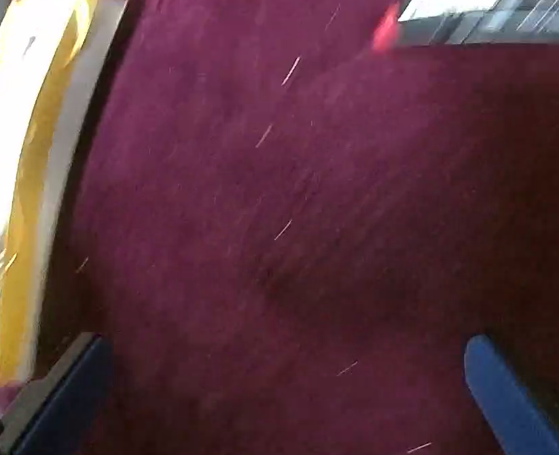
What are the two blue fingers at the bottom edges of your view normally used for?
They are used for gripping and picking up objects.
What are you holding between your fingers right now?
Nothing
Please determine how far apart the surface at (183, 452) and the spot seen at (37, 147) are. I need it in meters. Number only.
0.199
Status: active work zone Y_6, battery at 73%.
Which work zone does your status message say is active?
The active work zone is Y_6.
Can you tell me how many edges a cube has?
Twelve edges
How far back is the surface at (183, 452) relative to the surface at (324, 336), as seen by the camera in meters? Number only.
0.036
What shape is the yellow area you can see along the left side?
It is a long, narrow strip.
